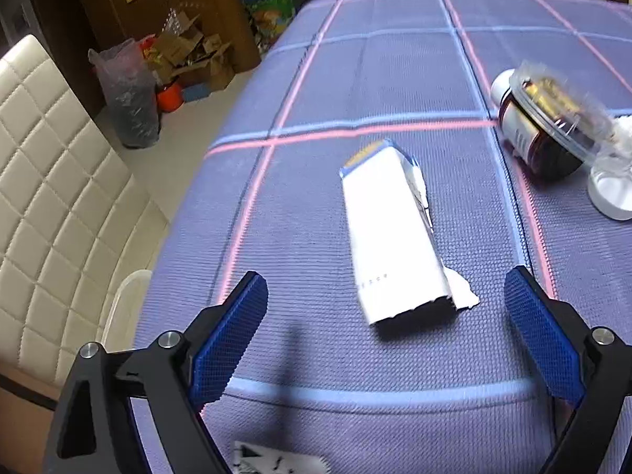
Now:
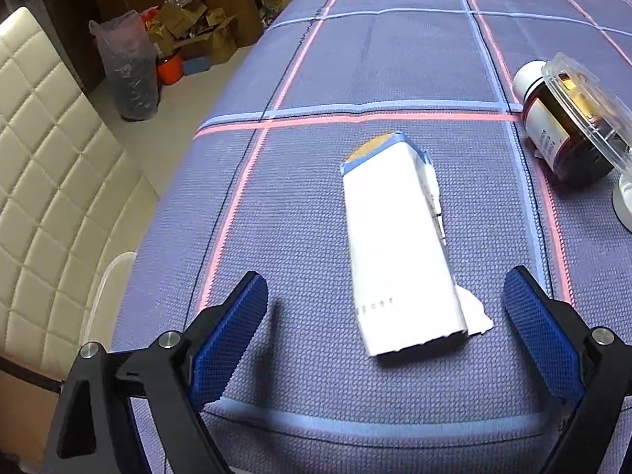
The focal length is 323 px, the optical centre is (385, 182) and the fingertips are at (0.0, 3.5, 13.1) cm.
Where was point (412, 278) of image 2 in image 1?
[401, 257]
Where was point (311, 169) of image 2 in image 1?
[314, 179]
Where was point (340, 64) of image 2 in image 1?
[336, 85]
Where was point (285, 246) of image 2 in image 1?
[295, 244]
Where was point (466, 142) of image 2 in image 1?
[450, 146]
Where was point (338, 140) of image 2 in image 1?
[338, 152]
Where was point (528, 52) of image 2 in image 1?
[507, 63]
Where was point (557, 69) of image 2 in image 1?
[522, 77]
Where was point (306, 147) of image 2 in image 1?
[310, 160]
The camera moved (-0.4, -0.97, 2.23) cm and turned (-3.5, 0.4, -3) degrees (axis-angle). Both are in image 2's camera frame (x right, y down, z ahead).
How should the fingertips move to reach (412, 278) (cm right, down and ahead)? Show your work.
Same point in image 1: (401, 257)
Lens distortion: small
Corrected for the turn = (401, 257) rotated by (3.5, -0.4, 3) degrees = (395, 237)
Parallax in y = 237 − 278 = -41 px
Pixels from centre = 237 − 182 = 55 px
Depth = (focal length × move down − pixels from centre × move ahead) ÷ parallax = (323 × (-0.97) − 55 × 2.23) ÷ (-41) = (-313.31 − 122.65) ÷ (-41) = -435.96 ÷ (-41) = 10.6 cm
Right of the camera ≈ 0.9 cm
Down from the camera ≈ 3.3 cm
From the fingertips = (right, down, depth) − fingertips = (0.9, 3.3, 10.6) − (0.0, 3.5, 13.1) = (0.9, -0.2, -2.5) cm
Between the fingers? yes
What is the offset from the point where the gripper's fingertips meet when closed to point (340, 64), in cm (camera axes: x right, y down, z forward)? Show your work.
Same point in image 1: (336, 85)
Lens distortion: small
Corrected for the turn = (336, 85) rotated by (3.5, -0.4, 3) degrees = (338, 60)
Parallax in y = 60 − 64 = -4 px, too small to triangulate
Depth ≈ 23.5 cm
Right of the camera ≈ -3.5 cm
Down from the camera ≈ -9.2 cm
From the fingertips = (right, down, depth) − fingertips = (-3.5, -9.2, 23.5) − (0.0, 3.5, 13.1) = (-3.5, -12.7, 10.4) cm
Between the fingers? no
